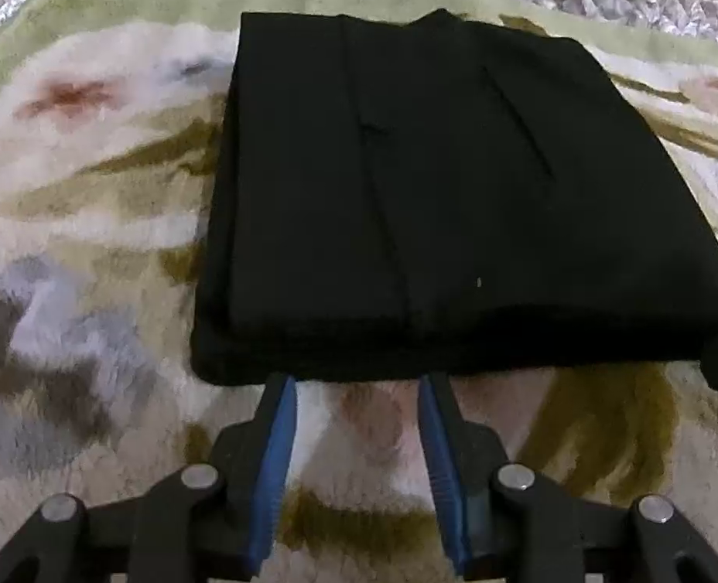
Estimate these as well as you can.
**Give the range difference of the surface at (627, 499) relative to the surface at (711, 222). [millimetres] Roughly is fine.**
-86 mm.

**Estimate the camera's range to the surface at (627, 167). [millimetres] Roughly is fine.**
169 mm.

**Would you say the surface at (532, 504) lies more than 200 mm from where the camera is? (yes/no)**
No.

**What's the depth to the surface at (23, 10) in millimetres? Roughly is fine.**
250 mm.

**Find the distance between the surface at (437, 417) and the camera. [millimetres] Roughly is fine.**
101 mm.

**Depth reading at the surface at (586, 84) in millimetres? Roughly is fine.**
203 mm.

